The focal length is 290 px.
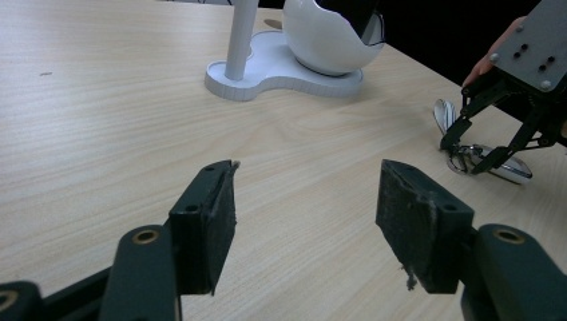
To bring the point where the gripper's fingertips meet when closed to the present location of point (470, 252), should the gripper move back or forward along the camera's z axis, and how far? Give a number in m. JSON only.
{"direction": "back", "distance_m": 0.047}

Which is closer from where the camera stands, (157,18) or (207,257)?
(207,257)

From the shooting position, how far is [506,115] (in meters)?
0.508

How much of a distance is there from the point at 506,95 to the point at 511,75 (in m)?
0.066

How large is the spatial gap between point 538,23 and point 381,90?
0.214 metres

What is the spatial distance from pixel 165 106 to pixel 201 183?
20.4 cm

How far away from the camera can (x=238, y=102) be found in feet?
0.987

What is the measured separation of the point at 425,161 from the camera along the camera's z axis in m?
0.320

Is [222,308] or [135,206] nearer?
[222,308]

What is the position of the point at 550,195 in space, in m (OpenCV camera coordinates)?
(0.315, 0.041, 0.340)

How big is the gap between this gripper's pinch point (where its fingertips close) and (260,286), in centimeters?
8.5

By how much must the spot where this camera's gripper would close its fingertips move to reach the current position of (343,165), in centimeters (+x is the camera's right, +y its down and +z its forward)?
(4.6, -0.3, 15.8)

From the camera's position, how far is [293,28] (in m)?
0.343

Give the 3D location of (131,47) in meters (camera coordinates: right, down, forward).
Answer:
(-0.170, -0.127, 0.323)

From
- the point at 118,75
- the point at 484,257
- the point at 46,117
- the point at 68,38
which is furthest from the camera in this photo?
the point at 68,38

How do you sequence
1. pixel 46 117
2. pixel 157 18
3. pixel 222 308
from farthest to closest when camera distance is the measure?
pixel 157 18
pixel 46 117
pixel 222 308

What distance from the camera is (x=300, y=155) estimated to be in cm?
26.4

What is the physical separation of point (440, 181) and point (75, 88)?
0.353 metres

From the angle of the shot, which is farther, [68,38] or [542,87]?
[68,38]

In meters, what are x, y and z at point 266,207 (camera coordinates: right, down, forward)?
(-0.012, 0.034, 0.208)

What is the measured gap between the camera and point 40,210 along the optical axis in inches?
6.34

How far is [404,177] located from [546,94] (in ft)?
0.804

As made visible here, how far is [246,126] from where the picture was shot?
27.4 centimetres

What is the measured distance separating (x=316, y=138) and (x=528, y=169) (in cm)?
27.2

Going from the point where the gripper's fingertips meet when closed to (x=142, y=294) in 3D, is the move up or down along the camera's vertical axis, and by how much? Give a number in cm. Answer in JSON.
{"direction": "down", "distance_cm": 1.7}

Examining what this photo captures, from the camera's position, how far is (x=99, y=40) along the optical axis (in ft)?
1.033

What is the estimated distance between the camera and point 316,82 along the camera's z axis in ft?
1.164
